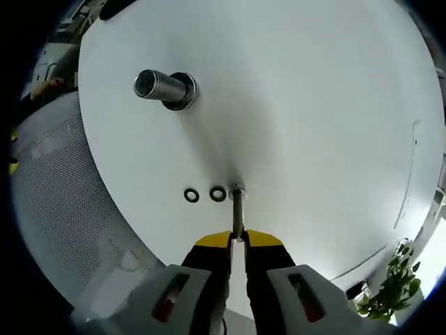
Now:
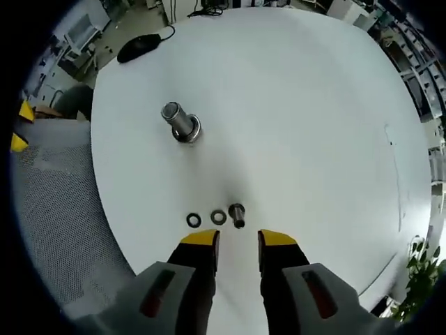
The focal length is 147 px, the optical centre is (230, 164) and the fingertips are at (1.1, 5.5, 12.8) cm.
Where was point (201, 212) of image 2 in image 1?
[199, 187]
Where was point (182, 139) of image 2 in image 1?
[175, 106]
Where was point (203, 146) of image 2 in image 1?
[200, 112]
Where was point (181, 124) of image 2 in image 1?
[169, 91]
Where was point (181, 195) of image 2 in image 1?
[176, 170]
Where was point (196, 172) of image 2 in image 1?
[192, 144]
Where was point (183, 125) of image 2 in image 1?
[172, 90]
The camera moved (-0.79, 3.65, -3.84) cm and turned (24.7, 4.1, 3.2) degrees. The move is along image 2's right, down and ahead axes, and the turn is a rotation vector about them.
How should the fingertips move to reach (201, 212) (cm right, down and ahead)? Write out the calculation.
Same point in image 1: (199, 187)
Lens distortion: small
Corrected for the turn = (199, 187) rotated by (-24.7, -4.1, -3.2) degrees = (184, 266)
Shift in y = 266 − 212 = 54 px
Pixels from centre = 266 − 164 = 102 px
Depth = (focal length × move down − pixels from centre × move ahead) ÷ shift = (147 × 3.65 − 102 × (-3.84)) ÷ 54 = (536.55 − (-391.68)) ÷ 54 = 928.23 ÷ 54 = 17.2 cm
Right of the camera ≈ -3.6 cm
Down from the camera ≈ 5.9 cm
From the fingertips = (right, down, depth) − fingertips = (-3.6, 5.9, 17.2) − (1.1, 5.5, 12.8) = (-4.7, 0.4, 4.4) cm
If I closed now, would that point be between the fingertips? no
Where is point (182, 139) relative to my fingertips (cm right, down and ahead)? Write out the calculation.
Same point in image 1: (175, 106)
Lens distortion: too large to triangulate
Depth ≈ 17.1 cm
Right of the camera ≈ -5.9 cm
Down from the camera ≈ -3.0 cm
From the fingertips = (right, down, depth) − fingertips = (-5.9, -3.0, 17.1) − (1.1, 5.5, 12.8) = (-7.0, -8.5, 4.3) cm
If I closed now, would that point be between the fingertips? no
